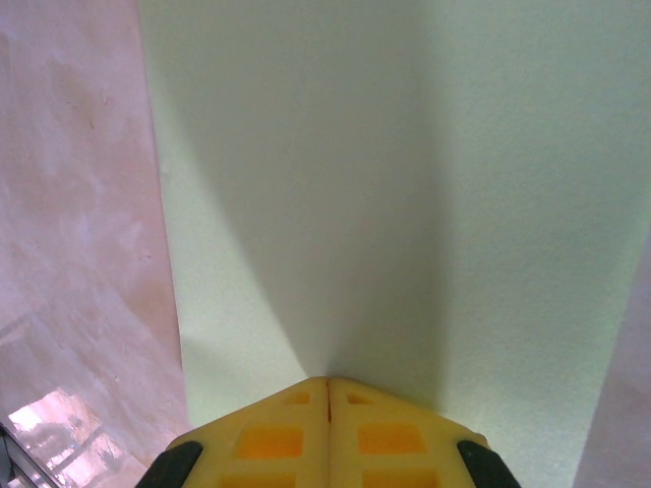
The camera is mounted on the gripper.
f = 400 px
How far must the end effector travel sideways and vertically to aim directly at the paper at x=427, y=183? In cm, please. Leave out the unit. Positive means right and down.
Answer:
(+1.6, -5.3)
Say the depth of the paper at x=427, y=183. In cm, please. Leave out the unit.
Answer:
6.7
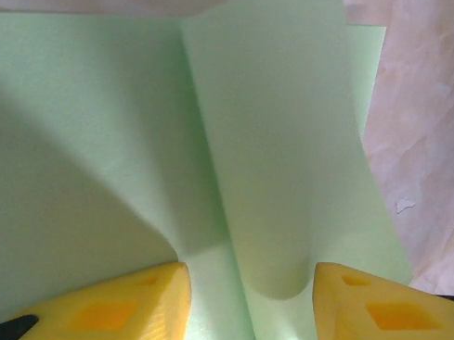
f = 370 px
How far must the end effector travel sideways and vertically to aim directly at the paper at x=68, y=154? In cm, please. Leave out the unit. Count right and down as positive.
Answer:
(-3.3, -4.2)
Say the depth of the paper at x=68, y=154. In cm, please. Leave out the unit.
Answer:
6.6
